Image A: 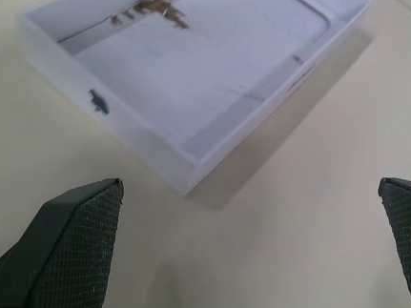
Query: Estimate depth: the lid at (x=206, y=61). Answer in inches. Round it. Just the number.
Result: 8
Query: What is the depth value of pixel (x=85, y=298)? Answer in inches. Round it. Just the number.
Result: 3
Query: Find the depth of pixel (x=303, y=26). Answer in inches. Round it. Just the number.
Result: 10
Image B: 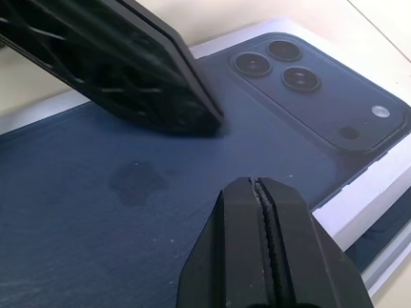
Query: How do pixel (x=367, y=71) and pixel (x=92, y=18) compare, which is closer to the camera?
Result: pixel (x=92, y=18)
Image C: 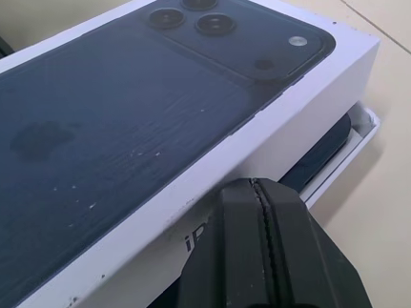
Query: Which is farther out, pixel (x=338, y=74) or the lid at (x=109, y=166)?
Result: pixel (x=338, y=74)
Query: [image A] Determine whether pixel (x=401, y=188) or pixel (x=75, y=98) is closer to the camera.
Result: pixel (x=401, y=188)
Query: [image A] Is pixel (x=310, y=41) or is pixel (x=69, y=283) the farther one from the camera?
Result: pixel (x=310, y=41)
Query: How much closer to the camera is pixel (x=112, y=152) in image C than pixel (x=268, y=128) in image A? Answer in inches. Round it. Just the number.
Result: 4
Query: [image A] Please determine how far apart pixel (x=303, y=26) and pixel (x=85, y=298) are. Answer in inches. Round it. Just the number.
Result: 9
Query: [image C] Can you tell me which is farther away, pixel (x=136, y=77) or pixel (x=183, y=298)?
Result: pixel (x=136, y=77)
